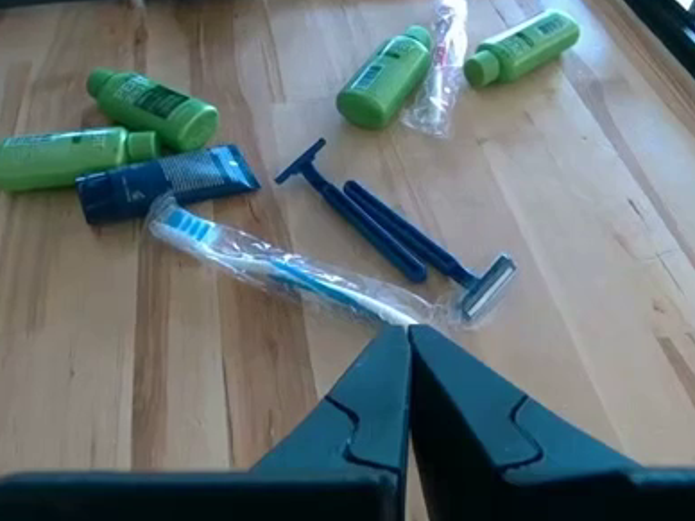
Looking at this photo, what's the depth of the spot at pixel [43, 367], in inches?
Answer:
roughly 12 in
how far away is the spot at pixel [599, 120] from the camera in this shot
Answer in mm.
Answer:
roughly 398 mm
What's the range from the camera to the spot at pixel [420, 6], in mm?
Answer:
roughly 488 mm
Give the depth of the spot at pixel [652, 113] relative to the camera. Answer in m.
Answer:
roughly 0.40 m
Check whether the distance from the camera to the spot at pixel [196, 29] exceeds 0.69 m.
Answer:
nope
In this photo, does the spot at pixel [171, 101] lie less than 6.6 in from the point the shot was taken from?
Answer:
nope
